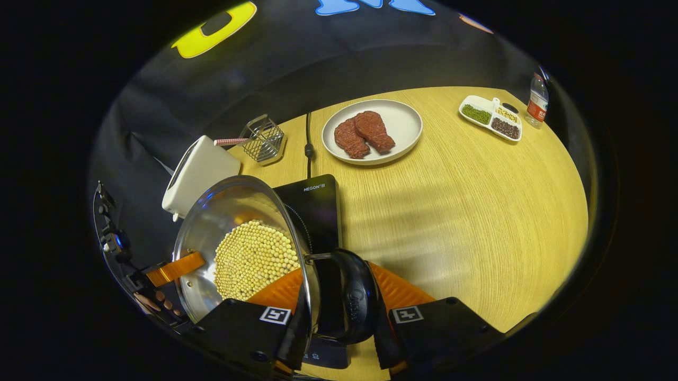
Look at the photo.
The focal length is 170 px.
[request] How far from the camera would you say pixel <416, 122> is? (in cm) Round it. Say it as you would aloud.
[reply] Twenty-nine centimetres.
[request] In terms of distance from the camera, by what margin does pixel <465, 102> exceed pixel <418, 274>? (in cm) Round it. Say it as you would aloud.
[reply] Eight centimetres.
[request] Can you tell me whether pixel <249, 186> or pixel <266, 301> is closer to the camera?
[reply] Pixel <266, 301>.
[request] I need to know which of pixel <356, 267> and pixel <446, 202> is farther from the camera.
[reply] Pixel <446, 202>.
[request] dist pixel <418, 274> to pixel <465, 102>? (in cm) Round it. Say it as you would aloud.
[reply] Forty-three centimetres.
